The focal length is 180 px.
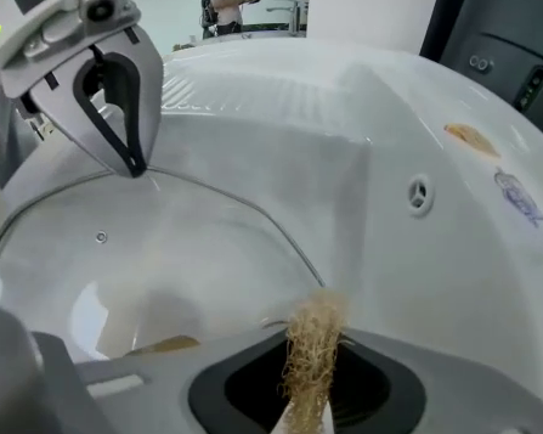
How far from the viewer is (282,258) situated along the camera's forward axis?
20.0 cm

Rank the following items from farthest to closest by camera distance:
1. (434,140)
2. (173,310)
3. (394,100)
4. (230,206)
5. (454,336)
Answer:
(230,206)
(173,310)
(394,100)
(434,140)
(454,336)

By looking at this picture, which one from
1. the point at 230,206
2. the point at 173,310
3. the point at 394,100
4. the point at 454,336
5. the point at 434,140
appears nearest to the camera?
the point at 454,336

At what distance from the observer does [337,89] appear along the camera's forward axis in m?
0.26

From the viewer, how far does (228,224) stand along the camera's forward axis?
0.22m

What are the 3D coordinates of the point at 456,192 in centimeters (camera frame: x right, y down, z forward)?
(9.0, -1.5, 6.3)

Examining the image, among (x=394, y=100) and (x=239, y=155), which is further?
(x=239, y=155)

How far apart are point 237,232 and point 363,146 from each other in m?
0.17

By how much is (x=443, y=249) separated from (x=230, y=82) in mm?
321

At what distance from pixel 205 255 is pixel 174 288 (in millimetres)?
50

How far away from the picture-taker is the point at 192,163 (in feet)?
0.71

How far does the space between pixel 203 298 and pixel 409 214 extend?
0.20 meters

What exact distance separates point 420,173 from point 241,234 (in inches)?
7.26

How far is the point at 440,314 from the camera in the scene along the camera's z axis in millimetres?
56

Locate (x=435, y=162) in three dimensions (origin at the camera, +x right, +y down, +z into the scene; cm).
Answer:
(9.3, -3.5, 7.9)

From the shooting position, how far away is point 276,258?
0.20m

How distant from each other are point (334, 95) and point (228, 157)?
0.591 ft

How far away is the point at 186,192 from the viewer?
8.86 inches

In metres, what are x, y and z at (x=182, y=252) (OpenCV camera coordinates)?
(-0.102, 0.038, 0.205)

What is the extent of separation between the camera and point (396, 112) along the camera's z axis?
123mm

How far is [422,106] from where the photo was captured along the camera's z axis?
10.6cm

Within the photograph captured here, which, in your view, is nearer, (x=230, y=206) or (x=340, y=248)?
(x=340, y=248)

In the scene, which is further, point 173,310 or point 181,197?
point 181,197
